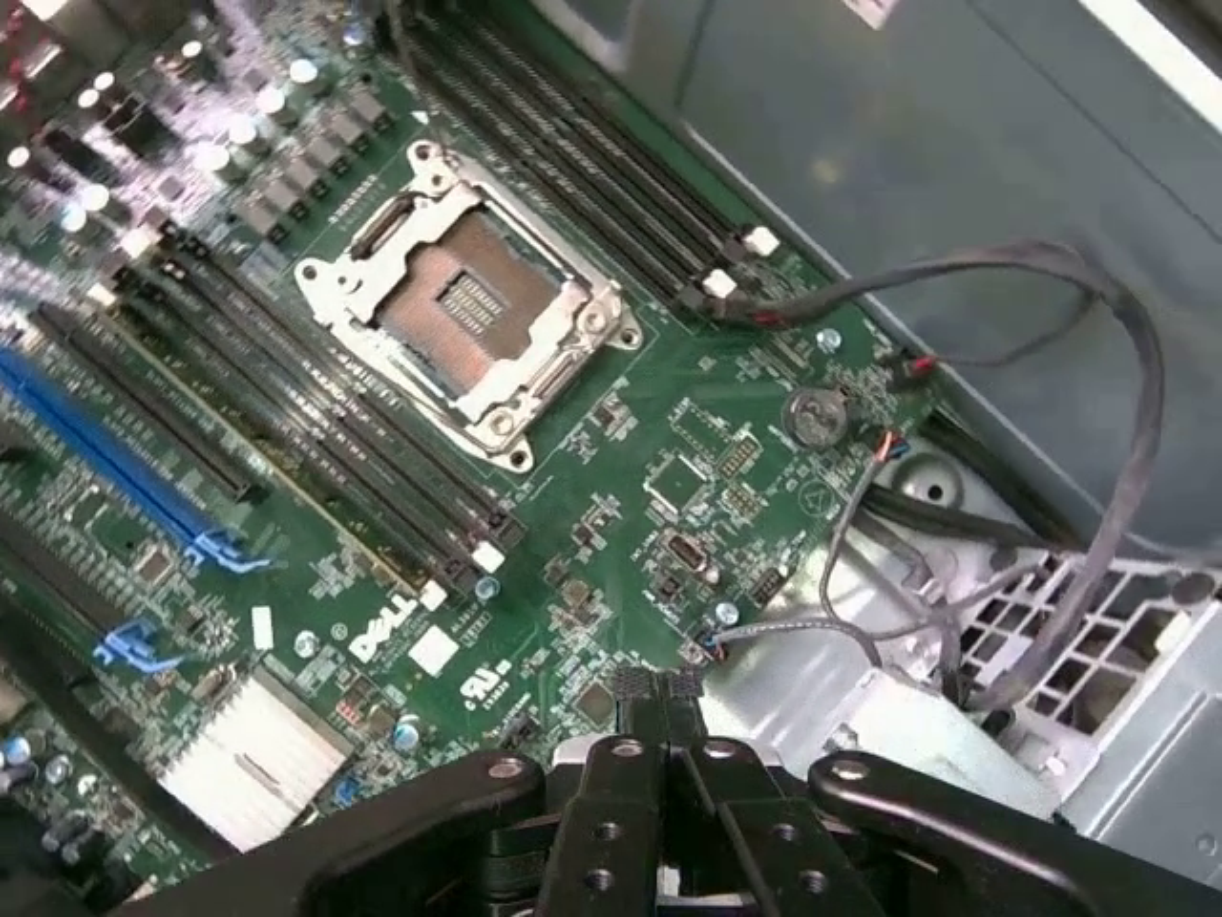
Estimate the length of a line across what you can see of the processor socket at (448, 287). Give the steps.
Actual size: about 8.5 cm
Edge pixels: (370, 217), (561, 388)
Size in the image = sqrt((561 - 370)^2 + (388 - 217)^2) = 256 px
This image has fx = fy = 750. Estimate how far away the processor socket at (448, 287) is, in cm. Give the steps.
Depth = focal length * actual size / size in the image = 750 * 8.5 / 256 = 24.9 cm
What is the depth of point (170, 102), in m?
0.254
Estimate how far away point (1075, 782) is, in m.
0.186
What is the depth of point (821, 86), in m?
0.193
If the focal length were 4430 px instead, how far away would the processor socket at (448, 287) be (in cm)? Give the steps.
Depth = focal length * actual size / size in the image = 4430 * 8.5 / 256 = 147.1 cm
